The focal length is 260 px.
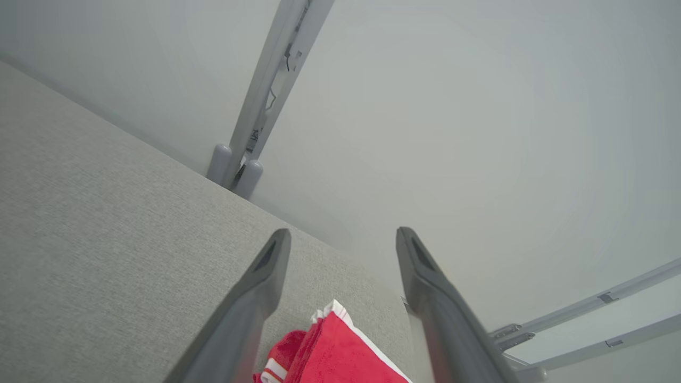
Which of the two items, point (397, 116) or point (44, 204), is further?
point (397, 116)

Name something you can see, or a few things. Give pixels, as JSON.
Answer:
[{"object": "garment", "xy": [341, 354]}]

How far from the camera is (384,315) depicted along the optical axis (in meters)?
0.40

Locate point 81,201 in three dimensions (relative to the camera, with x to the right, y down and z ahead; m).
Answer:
(-0.257, -0.012, 0.252)

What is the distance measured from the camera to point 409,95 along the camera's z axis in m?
0.43

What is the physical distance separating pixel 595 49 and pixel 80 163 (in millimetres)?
686

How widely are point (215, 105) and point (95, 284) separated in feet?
1.18

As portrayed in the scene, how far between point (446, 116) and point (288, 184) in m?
0.34

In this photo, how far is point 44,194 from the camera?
236 mm

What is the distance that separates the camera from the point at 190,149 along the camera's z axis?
20.24 inches

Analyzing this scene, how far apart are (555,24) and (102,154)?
0.62m

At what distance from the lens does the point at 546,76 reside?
0.39 metres

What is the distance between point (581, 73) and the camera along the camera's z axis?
37.9 cm

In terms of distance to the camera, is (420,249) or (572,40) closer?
(420,249)

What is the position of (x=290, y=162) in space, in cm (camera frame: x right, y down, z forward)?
(-10.6, -10.9, 55.8)

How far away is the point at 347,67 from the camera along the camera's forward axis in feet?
1.44

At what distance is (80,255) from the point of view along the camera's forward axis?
0.22m
